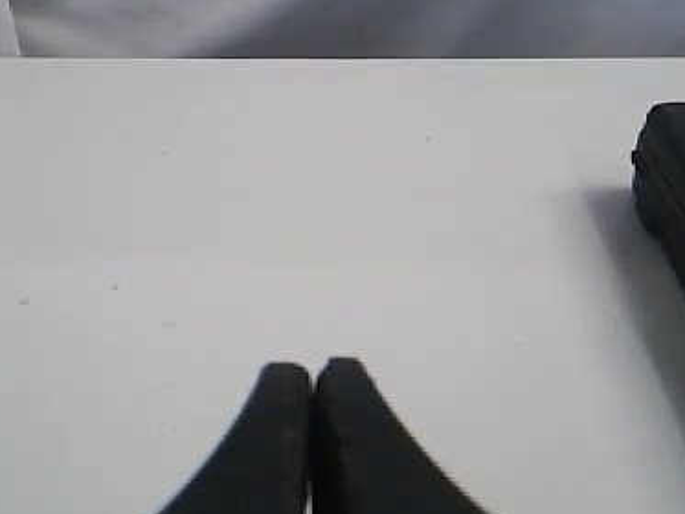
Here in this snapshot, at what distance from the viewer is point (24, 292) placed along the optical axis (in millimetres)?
430

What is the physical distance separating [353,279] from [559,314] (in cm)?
9.8

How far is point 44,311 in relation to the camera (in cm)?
41.9

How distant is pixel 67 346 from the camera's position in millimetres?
399

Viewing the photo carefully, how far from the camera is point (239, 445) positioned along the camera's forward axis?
0.302ft

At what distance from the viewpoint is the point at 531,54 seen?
914mm

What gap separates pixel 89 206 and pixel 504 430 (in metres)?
0.260

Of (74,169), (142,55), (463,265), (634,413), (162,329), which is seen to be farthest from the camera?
(142,55)

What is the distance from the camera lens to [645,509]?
33.6cm

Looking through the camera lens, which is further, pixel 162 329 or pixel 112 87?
pixel 112 87

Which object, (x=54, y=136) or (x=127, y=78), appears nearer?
(x=54, y=136)

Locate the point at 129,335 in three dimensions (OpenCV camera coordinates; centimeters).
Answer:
(-9.6, 3.5, 40.6)

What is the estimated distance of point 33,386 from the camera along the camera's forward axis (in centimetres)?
37.8

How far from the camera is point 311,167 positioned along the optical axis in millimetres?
531

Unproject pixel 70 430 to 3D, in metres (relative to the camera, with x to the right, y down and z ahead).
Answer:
(-0.108, 0.069, 0.359)

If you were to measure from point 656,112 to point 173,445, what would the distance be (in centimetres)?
30.2

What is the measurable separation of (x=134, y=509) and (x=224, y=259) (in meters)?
0.155

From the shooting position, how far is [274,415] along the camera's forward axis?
3.88 inches

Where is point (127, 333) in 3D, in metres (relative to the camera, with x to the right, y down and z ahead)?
(-0.097, 0.034, 0.407)

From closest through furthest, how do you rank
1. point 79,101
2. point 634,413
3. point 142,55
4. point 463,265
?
point 634,413, point 463,265, point 79,101, point 142,55

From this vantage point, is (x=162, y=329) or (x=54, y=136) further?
(x=54, y=136)

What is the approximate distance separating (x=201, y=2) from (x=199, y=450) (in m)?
0.604

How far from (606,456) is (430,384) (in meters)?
0.073
